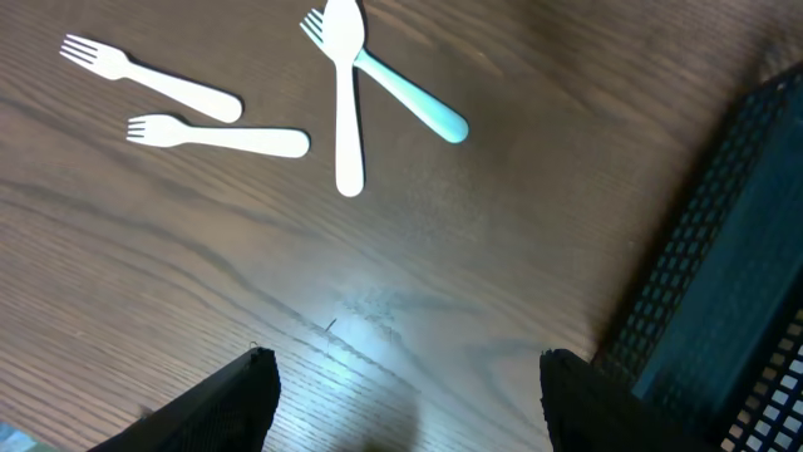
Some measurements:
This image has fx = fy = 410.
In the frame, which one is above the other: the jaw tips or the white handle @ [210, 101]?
the white handle @ [210, 101]
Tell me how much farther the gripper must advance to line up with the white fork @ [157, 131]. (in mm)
275 mm
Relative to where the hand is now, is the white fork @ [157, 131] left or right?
left
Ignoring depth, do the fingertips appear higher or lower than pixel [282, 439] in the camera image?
higher
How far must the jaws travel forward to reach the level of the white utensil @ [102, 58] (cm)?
30.5 cm
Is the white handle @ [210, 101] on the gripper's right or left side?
left
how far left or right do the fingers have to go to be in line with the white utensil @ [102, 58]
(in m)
0.261 m to the left
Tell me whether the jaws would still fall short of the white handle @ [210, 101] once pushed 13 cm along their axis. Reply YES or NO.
YES
